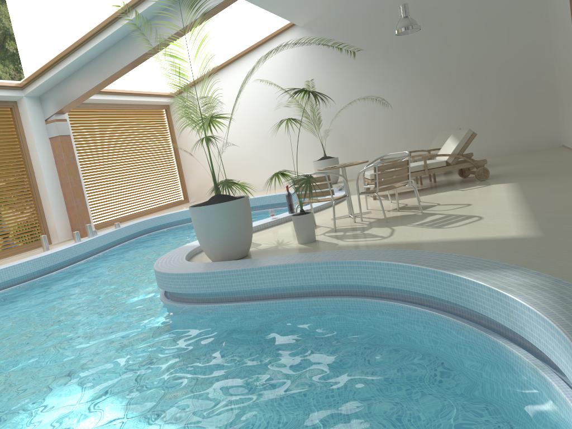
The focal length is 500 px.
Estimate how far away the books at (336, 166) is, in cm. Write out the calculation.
Endpoints: (327, 168), (348, 164)
Actual size: about 28.5 cm
Size in pixels = sqrt((348 - 327)^2 + (168 - 164)^2) = 21 px
Distance from the camera = focal length * actual size / size in pixels = 500 * 28.5 / 21 = 678.6 cm
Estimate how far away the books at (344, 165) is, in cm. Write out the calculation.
Endpoints: (331, 166), (354, 163)
Actual size: about 30.4 cm
Size in pixels = sqrt((354 - 331)^2 + (166 - 163)^2) = 23 px
Distance from the camera = focal length * actual size / size in pixels = 500 * 30.4 / 23 = 660.9 cm
